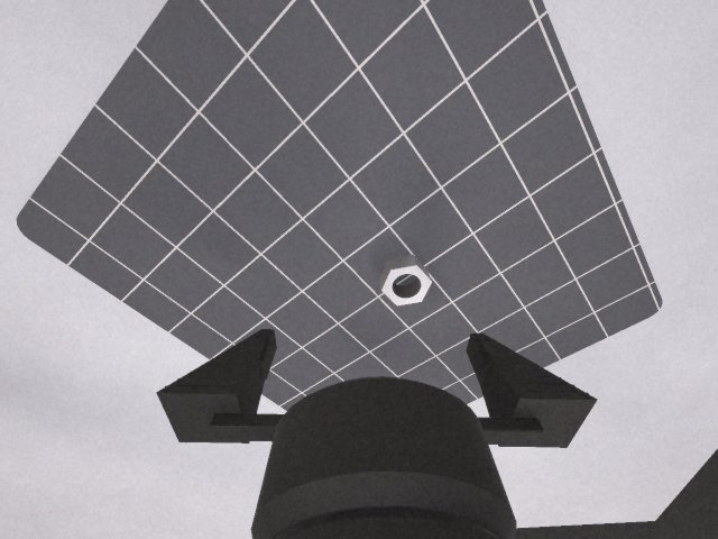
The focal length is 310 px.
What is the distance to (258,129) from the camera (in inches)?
5.89

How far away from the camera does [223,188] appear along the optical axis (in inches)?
6.44

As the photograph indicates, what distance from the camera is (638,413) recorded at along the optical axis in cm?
26.6

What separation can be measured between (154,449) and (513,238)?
0.35 metres

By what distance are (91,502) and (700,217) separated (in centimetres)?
57.9

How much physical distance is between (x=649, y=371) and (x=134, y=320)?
0.38 metres

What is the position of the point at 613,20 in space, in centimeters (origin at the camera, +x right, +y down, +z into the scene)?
(10.8, -10.5, 13.1)

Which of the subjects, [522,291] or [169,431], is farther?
[169,431]

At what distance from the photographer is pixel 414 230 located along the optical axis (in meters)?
0.18

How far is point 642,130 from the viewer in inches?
6.02

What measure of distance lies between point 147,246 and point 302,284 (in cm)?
9.2

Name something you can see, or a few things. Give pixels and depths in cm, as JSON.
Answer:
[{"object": "nut", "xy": [408, 290], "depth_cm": 19.0}]

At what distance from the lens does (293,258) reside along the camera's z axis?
7.29 inches

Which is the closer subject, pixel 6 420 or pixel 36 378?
pixel 36 378

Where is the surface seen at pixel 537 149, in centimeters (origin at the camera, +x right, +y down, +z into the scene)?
(9.0, -6.0, 15.6)

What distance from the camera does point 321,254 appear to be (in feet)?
0.60

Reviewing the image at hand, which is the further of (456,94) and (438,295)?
(438,295)

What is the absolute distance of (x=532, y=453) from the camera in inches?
11.59
